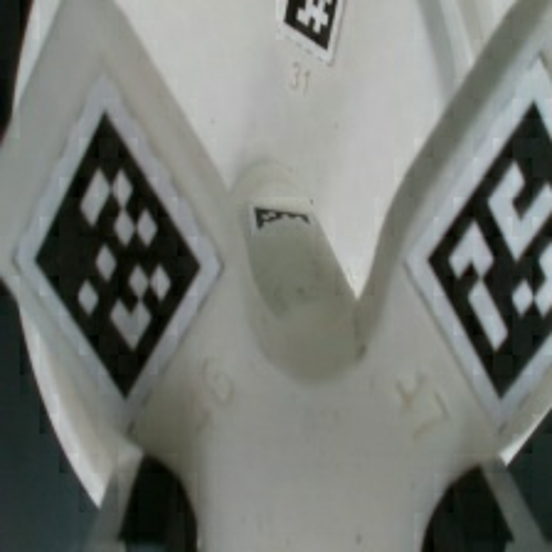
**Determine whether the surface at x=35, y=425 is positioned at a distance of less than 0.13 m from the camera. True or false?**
False.

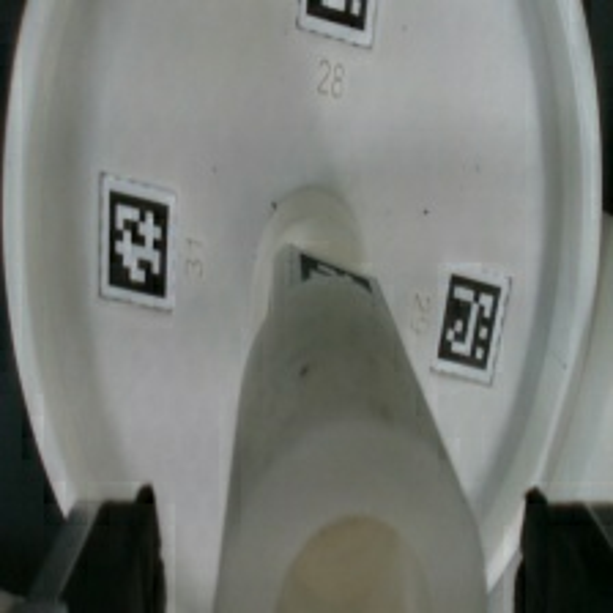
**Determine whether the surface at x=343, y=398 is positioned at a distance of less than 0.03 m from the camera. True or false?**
False.

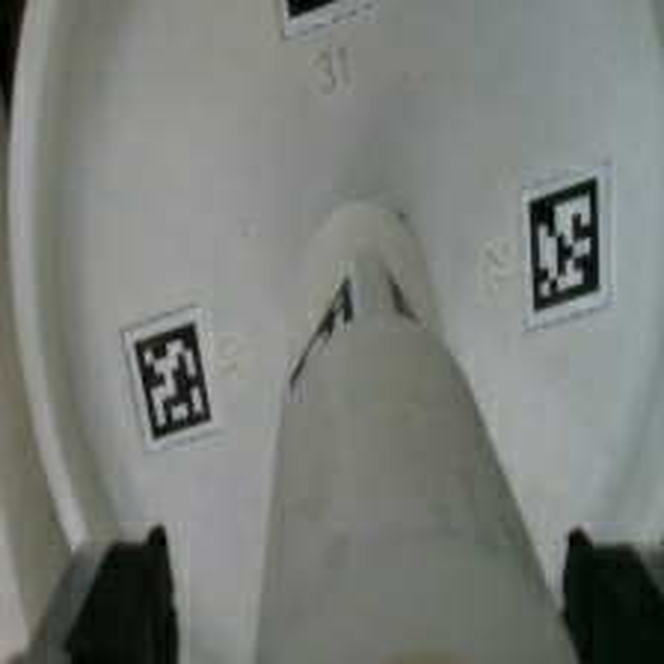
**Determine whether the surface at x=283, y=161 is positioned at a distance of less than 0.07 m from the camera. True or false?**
False.

